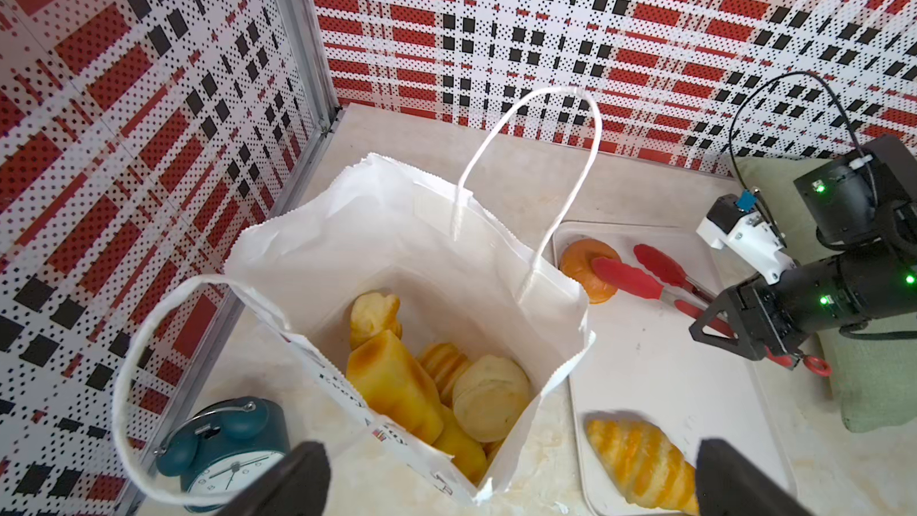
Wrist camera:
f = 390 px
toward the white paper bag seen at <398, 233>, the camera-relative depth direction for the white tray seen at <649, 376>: closer
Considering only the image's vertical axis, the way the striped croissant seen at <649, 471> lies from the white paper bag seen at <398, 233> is down.
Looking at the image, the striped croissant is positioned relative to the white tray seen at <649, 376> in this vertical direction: down.
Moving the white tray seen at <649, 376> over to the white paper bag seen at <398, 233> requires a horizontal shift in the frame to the left.
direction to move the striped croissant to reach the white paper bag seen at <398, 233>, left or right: left
